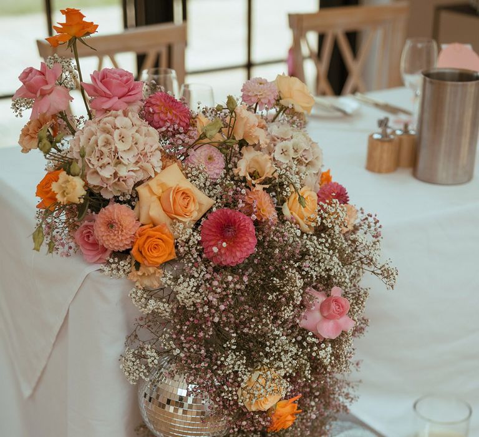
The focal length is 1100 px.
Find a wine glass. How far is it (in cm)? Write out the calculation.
Position in the image: (416, 65)
Edge pixels: (414, 124), (421, 38)
Apparent size = sqrt((421 - 414)**2 + (124 - 38)**2) = 86 px
True size ~ 18.0 cm
Distance from the camera = focal length * true size / apparent size = 1100 * 18.0 / 86 = 230.2 cm
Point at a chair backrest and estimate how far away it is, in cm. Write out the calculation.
Position in the image: (135, 44)
Edge pixels: (38, 48), (185, 45)
Apparent size = sqrt((185 - 38)**2 + (48 - 45)**2) = 147 px
True size ~ 34.3 cm
Distance from the camera = focal length * true size / apparent size = 1100 * 34.3 / 147 = 256.7 cm
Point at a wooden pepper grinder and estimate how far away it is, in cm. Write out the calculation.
Position in the image: (382, 150)
Edge pixels: (381, 172), (385, 117)
Apparent size = sqrt((385 - 381)**2 + (172 - 117)**2) = 55 px
True size ~ 10.1 cm
Distance from the camera = focal length * true size / apparent size = 1100 * 10.1 / 55 = 202.0 cm
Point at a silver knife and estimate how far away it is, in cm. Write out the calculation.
Position in the image: (381, 105)
Edge pixels: (353, 95), (411, 115)
Apparent size = sqrt((411 - 353)**2 + (115 - 95)**2) = 61 px
True size ~ 13.3 cm
Distance from the camera = focal length * true size / apparent size = 1100 * 13.3 / 61 = 239.8 cm
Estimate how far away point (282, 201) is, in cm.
169.7
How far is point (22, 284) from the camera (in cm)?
183.4
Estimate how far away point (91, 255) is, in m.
1.639
